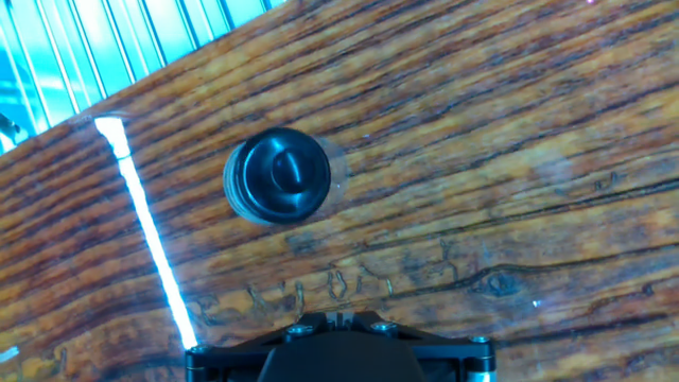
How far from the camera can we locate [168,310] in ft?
1.624

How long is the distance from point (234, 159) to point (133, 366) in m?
0.324

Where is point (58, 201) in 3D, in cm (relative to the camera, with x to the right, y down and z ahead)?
(-31.1, 0.4, 52.6)

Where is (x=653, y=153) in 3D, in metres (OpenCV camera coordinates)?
(0.221, -0.032, 0.343)

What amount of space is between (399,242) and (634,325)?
0.186 m

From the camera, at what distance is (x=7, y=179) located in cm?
54.7

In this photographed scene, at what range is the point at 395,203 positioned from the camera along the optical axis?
40.7 centimetres

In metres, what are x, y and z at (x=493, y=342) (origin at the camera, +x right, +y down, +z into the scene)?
(0.123, 0.118, 0.393)

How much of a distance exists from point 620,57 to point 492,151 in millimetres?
108

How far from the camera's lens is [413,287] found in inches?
16.14

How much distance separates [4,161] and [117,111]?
0.173 meters

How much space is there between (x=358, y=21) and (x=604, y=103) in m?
0.200

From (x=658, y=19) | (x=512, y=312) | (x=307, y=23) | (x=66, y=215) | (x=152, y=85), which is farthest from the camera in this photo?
(x=66, y=215)

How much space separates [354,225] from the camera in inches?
16.56

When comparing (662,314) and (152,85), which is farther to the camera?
(152,85)

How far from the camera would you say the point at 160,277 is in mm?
493

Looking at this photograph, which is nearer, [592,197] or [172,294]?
[592,197]

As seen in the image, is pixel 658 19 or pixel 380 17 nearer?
pixel 658 19

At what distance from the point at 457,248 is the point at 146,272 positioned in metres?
0.317

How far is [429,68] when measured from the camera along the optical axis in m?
0.386

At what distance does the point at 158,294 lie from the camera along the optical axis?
49.7 cm

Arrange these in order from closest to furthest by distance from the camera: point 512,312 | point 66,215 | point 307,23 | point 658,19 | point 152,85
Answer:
point 658,19, point 512,312, point 307,23, point 152,85, point 66,215

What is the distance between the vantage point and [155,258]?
49.3 cm
